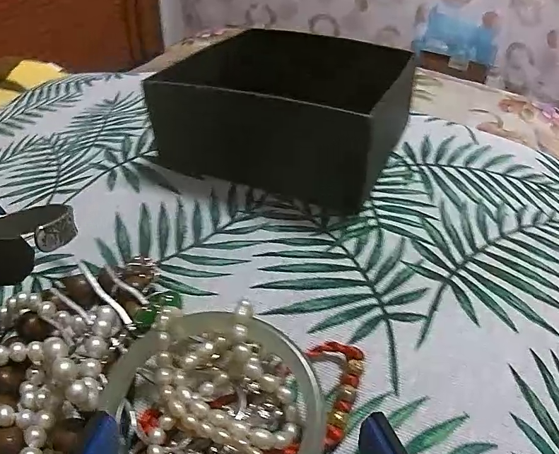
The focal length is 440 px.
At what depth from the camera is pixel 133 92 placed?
1.180ft

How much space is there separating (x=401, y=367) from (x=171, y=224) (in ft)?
0.43

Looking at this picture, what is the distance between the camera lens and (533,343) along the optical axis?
159 mm

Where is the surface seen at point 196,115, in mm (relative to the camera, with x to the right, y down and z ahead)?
(-42, -59, 220)

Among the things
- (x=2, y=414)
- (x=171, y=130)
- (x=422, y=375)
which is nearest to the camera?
(x=2, y=414)

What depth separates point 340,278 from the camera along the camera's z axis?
186 mm

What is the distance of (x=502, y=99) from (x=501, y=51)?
803 mm

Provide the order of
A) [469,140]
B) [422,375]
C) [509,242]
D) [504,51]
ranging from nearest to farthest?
1. [422,375]
2. [509,242]
3. [469,140]
4. [504,51]

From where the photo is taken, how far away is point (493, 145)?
0.929ft

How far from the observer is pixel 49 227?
15.2 cm

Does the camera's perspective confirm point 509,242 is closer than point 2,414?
No

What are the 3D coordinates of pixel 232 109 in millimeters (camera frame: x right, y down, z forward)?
(-22, -58, 209)

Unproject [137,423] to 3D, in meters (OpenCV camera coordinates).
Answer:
(-0.044, 0.060, 0.120)

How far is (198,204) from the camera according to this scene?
228 mm

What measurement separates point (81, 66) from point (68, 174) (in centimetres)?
103.5

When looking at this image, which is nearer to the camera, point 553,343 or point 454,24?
point 553,343

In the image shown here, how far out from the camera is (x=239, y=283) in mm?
184

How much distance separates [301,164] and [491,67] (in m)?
1.92

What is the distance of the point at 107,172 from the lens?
10.15 inches

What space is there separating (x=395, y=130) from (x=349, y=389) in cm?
17.0

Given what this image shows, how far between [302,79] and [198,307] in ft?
0.67

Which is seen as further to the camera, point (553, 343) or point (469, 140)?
point (469, 140)

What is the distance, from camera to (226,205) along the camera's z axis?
22.7 centimetres
